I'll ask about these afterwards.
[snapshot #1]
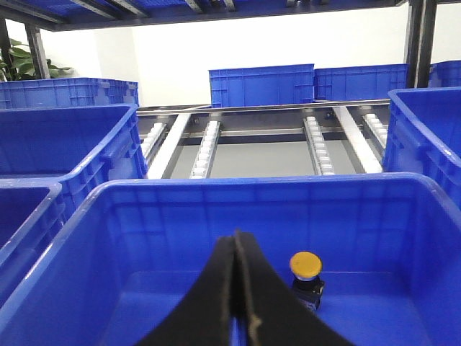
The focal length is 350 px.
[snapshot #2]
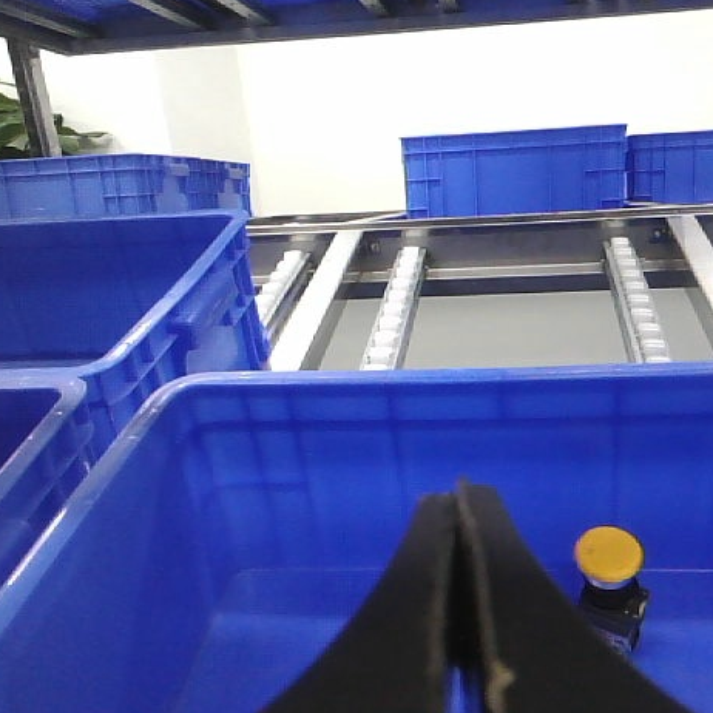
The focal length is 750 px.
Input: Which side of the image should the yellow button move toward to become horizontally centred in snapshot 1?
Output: left
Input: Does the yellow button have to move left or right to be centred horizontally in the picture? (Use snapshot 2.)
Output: left
